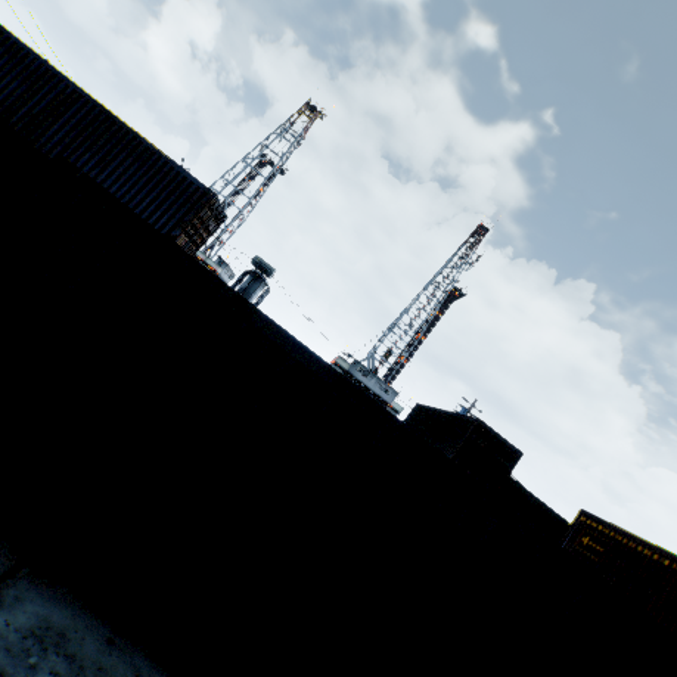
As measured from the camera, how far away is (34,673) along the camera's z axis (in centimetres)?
356

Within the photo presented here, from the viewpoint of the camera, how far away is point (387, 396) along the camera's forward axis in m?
59.0

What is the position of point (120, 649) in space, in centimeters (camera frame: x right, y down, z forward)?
(-183, 264, 427)

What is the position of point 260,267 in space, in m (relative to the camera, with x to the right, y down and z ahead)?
(-5.47, -5.22, 34.41)

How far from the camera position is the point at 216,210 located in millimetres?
18732

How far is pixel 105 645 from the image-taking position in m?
4.20

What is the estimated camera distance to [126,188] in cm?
1760

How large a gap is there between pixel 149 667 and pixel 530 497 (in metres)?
33.8

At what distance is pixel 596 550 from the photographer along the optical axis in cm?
2097

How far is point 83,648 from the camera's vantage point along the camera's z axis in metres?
4.03

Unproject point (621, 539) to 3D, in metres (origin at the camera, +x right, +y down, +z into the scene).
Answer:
(12.48, 8.73, 20.15)

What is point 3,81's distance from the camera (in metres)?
17.6

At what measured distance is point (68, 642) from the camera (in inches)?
157

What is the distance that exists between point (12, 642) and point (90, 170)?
17.5 metres
